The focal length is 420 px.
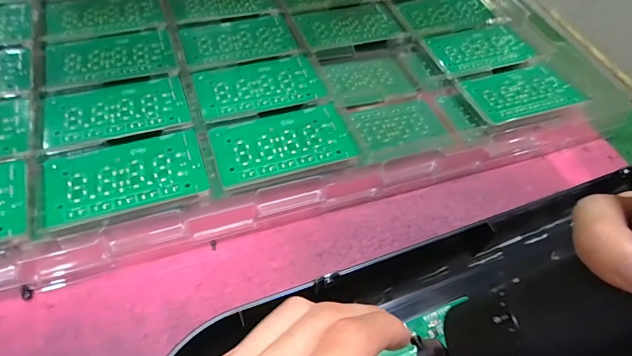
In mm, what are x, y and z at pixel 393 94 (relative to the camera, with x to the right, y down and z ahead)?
(74, -80, 398)

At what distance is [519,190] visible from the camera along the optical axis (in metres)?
0.348

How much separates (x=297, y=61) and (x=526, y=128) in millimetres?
211

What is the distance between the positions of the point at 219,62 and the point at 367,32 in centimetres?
15.8

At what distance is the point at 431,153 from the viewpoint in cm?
33.3

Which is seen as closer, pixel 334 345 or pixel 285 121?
pixel 334 345

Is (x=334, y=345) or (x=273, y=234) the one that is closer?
(x=334, y=345)

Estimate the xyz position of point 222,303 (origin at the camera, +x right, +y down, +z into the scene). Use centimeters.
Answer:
(-6.2, 8.3, 27.2)

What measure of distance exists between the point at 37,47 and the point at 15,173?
148mm

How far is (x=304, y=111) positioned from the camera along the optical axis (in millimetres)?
351

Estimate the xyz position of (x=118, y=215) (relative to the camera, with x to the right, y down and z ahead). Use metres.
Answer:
(-0.133, 0.026, 0.278)

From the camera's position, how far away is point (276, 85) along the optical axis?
0.366m

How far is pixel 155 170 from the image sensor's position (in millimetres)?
300

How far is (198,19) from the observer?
1.370 feet

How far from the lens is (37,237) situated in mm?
265

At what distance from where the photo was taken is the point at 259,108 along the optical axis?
0.350 metres

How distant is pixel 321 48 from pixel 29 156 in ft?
0.863

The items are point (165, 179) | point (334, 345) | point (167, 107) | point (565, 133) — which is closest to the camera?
point (334, 345)

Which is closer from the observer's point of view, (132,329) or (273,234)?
(132,329)

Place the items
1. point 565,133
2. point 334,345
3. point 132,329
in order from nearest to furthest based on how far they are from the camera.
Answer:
1. point 334,345
2. point 132,329
3. point 565,133

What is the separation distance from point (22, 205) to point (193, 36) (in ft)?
0.705

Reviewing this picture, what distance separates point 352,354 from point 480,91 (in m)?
0.316

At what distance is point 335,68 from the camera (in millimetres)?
413
